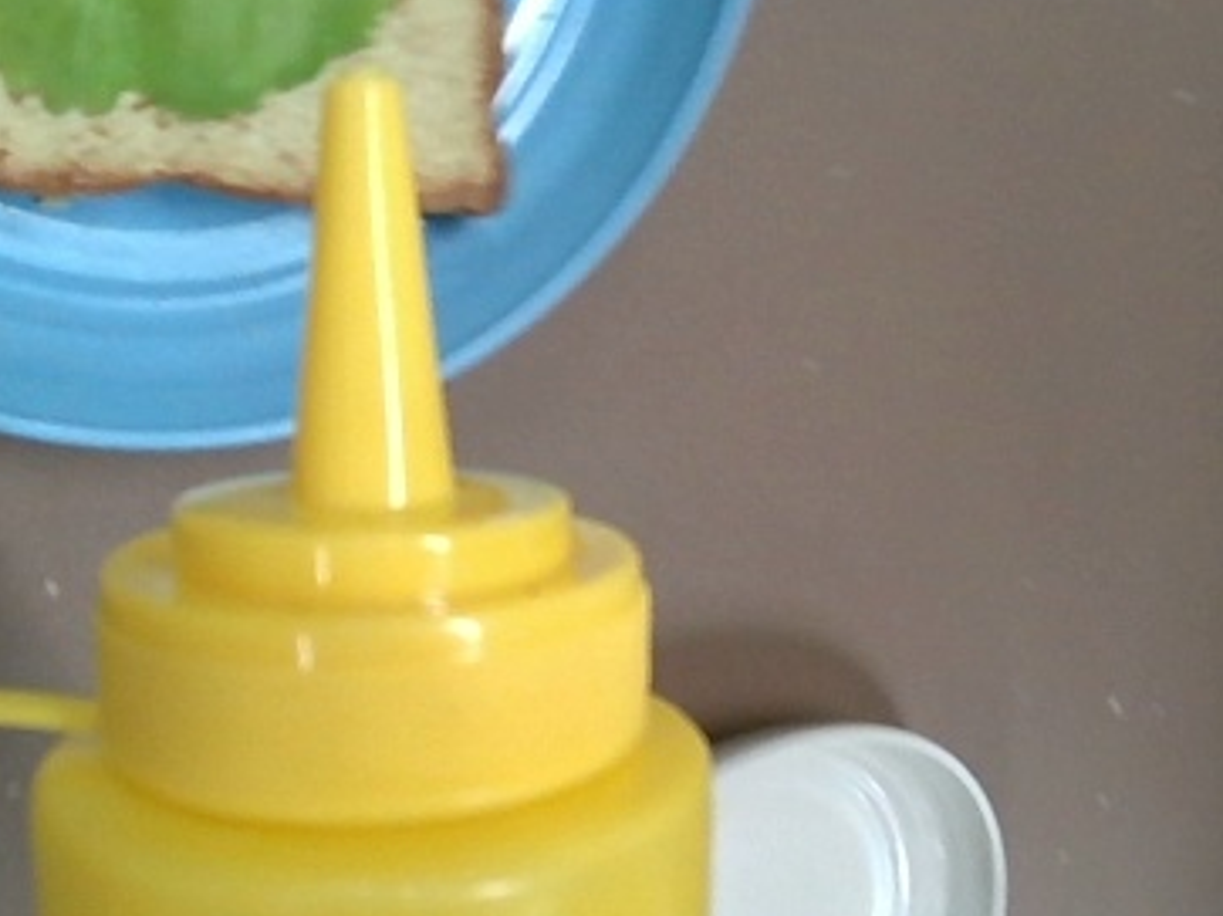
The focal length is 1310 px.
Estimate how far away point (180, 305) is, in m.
0.21
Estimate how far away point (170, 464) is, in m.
0.23
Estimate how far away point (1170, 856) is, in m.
0.49
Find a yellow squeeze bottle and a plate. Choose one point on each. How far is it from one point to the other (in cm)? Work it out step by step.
Yellow squeeze bottle: pixel (373, 836), depth: about 8.1 cm
Plate: pixel (133, 319), depth: about 20.3 cm
Difference across the image: about 7.5 cm
Depth difference = 20.3 - 8.1 = 12.2 cm
Total distance = sqrt(difference across the image^2 + depth difference^2) = sqrt(7.5^2 + 12.2^2) = 14.3 cm
